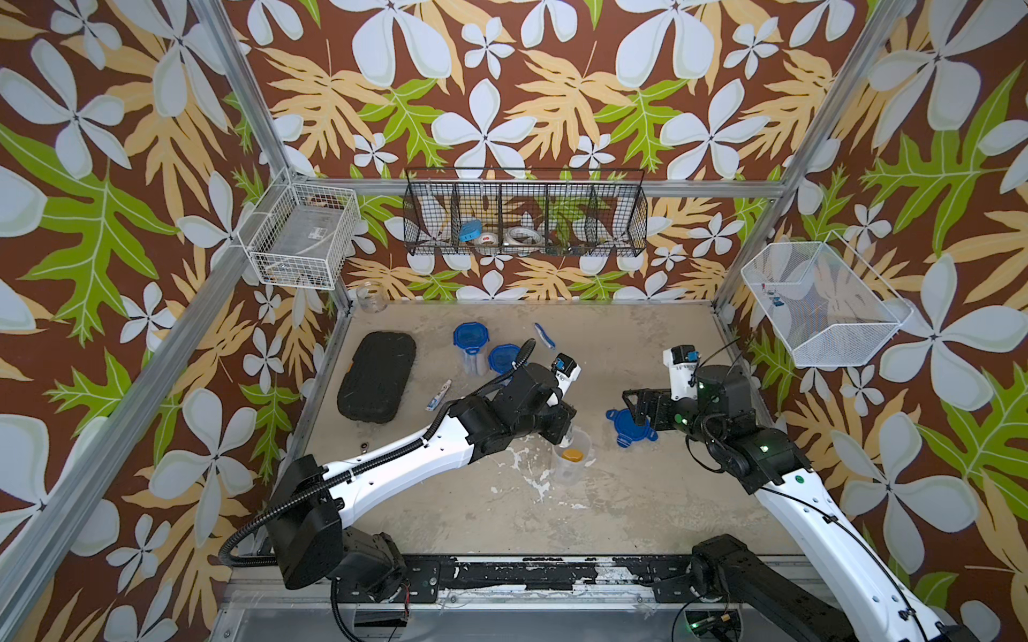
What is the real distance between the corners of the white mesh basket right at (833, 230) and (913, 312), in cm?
24.8
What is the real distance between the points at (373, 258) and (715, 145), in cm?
92.3
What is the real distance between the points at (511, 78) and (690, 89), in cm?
36.7
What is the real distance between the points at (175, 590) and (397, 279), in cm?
84.9
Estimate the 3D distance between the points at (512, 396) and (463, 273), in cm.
69.2
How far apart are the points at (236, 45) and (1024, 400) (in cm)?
136.7
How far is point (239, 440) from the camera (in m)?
0.793
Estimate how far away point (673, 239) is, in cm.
109.7
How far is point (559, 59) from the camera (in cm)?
75.5
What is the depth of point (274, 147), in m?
0.871
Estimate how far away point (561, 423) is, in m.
0.665
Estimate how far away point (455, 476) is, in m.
0.878
